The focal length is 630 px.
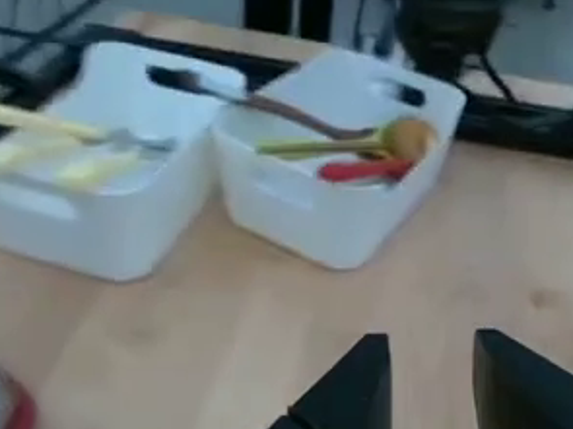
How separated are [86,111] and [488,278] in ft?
1.136

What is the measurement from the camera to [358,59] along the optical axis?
57.2cm

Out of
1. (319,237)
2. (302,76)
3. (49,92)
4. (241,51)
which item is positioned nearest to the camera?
(319,237)

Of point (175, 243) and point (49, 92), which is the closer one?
point (175, 243)

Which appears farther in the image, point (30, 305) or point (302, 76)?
point (302, 76)

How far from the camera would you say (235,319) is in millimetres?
419

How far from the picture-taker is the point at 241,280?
1.472ft

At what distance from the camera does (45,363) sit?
1.267 feet

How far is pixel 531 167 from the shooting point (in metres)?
0.592

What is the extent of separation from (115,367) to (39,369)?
42mm

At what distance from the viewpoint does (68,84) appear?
636 millimetres

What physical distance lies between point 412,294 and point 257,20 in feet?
2.149

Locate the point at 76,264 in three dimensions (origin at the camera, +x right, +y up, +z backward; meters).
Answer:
(-0.139, -0.034, -0.441)

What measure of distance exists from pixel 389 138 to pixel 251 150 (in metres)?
0.148

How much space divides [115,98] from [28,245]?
0.528 ft

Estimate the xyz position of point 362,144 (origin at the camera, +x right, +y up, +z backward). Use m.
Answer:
(0.062, 0.056, -0.509)

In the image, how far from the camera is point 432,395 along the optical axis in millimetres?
376

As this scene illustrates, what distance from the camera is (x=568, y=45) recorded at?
296.0 cm

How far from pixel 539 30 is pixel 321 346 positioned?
316.1cm

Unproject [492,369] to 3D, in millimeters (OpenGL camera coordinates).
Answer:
(30, -22, -87)

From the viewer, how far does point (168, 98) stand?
56.2cm

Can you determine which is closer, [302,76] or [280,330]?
[280,330]

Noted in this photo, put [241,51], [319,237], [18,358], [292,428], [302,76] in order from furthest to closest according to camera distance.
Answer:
[241,51] → [302,76] → [319,237] → [18,358] → [292,428]
